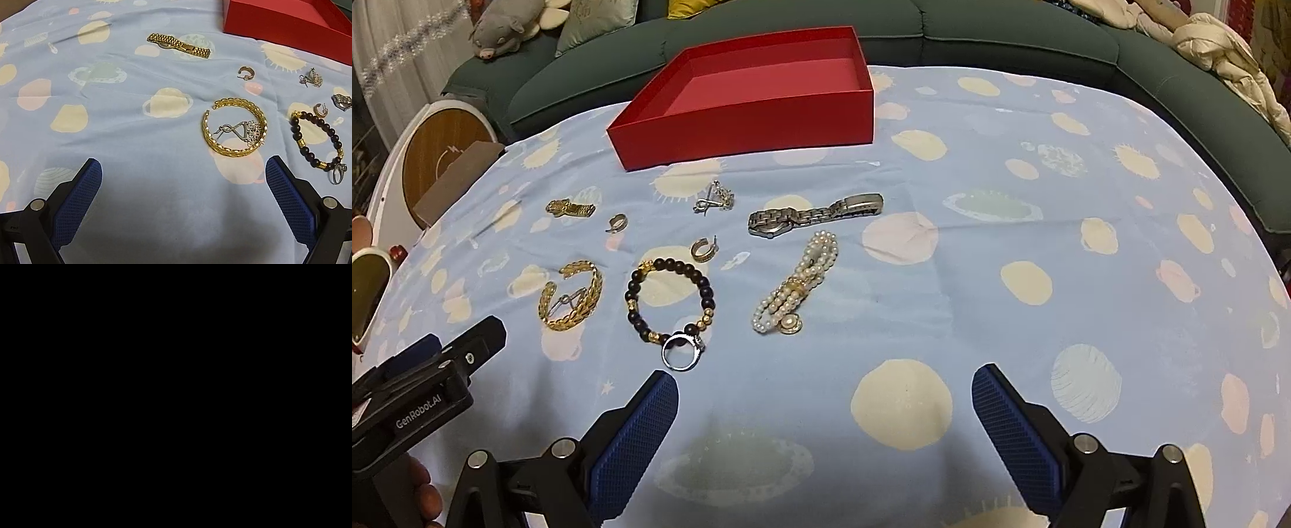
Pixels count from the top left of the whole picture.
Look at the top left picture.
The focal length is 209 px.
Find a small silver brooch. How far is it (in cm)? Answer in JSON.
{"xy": [311, 78], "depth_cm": 22.4}
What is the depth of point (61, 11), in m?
0.291
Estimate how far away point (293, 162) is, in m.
0.157
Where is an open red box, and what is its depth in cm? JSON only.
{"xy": [288, 35], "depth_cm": 24.9}
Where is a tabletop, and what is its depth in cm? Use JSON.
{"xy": [117, 86], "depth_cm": 19.3}
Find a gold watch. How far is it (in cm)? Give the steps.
Position in the image: (178, 45)
Endpoints: (147, 36), (211, 52)
Size in pixels = sqrt((211 - 147)^2 + (52 - 36)^2) = 66 px
Physical size ≈ 8.1 cm
Distance = focal length * physical size / size in pixels = 209 * 8.1 / 66 = 25.6 cm
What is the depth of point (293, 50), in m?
0.261
